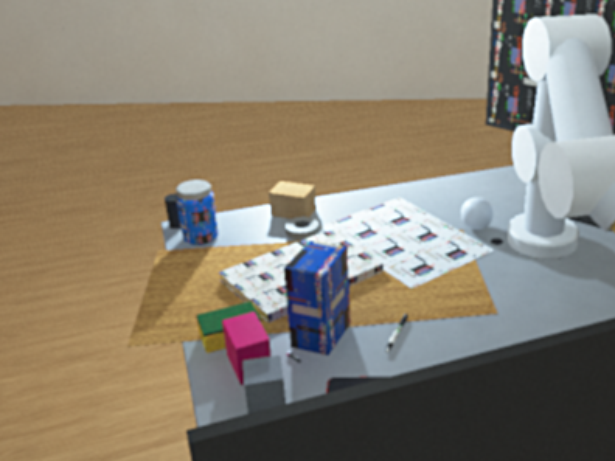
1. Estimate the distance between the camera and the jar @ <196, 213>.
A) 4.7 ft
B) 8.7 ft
A) 4.7 ft
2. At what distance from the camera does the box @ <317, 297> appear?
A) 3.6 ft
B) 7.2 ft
A) 3.6 ft
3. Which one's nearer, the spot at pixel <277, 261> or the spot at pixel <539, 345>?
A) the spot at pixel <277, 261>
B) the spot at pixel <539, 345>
B) the spot at pixel <539, 345>
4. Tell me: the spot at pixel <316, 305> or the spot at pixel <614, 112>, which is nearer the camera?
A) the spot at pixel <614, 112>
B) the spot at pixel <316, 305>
B) the spot at pixel <316, 305>
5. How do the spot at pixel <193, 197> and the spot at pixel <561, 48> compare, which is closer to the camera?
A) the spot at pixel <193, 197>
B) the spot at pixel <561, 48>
B) the spot at pixel <561, 48>
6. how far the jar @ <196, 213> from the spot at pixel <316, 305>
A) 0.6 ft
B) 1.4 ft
B) 1.4 ft
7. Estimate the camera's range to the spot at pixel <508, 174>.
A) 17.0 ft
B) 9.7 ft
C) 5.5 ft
C) 5.5 ft
